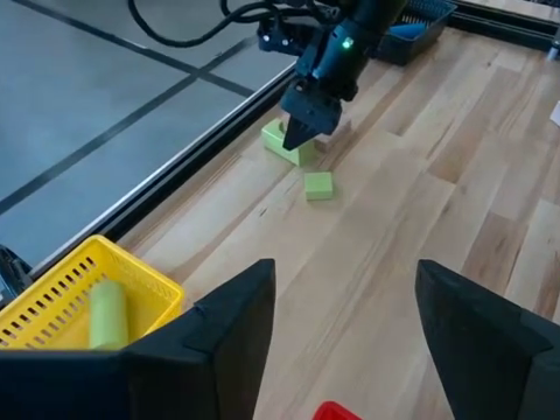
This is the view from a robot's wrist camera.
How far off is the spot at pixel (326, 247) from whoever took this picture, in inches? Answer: 15.5 inches from the camera.
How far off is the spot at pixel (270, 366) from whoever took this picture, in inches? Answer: 12.8 inches from the camera.
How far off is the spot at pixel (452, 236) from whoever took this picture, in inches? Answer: 15.2 inches from the camera.
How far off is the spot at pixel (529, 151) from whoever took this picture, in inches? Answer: 17.9 inches from the camera.
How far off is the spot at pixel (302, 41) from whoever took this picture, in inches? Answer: 14.8 inches from the camera.
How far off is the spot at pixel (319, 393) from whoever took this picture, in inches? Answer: 12.0 inches from the camera.
